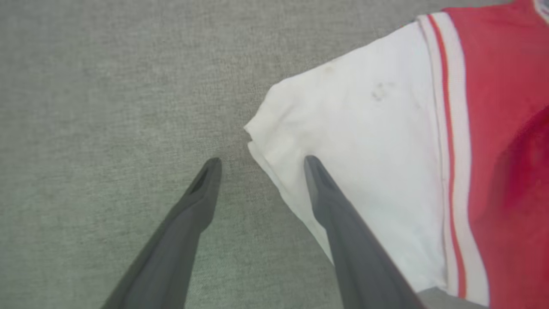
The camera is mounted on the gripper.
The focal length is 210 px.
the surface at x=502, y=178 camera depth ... 4 inches
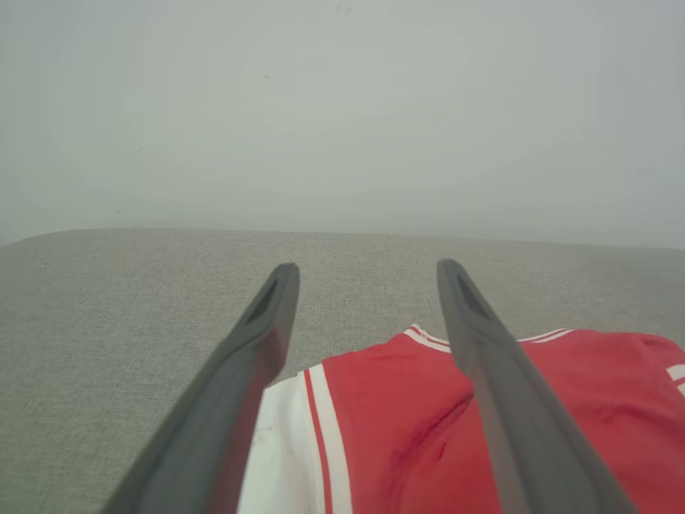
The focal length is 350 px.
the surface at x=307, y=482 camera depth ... 8 inches
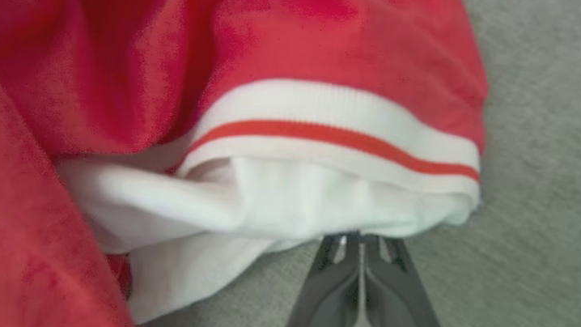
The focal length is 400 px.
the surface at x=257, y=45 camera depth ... 4 inches
